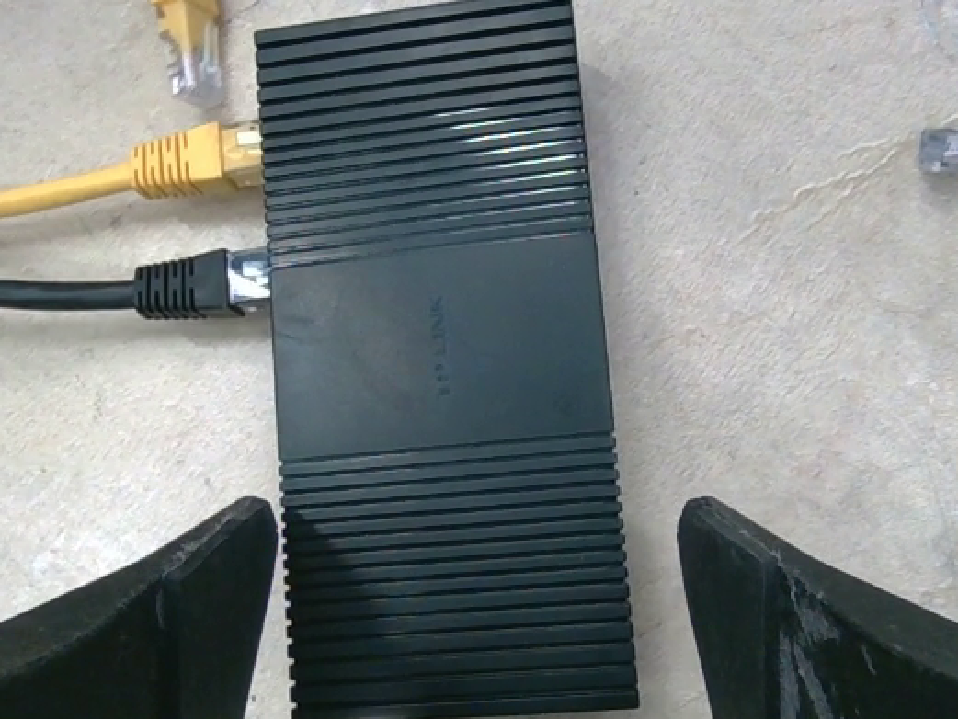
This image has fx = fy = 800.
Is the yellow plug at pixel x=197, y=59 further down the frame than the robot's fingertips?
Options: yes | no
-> no
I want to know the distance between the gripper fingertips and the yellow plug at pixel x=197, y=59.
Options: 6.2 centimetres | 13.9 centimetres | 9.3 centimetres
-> 13.9 centimetres
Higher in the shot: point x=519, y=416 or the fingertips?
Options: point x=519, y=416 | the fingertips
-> point x=519, y=416
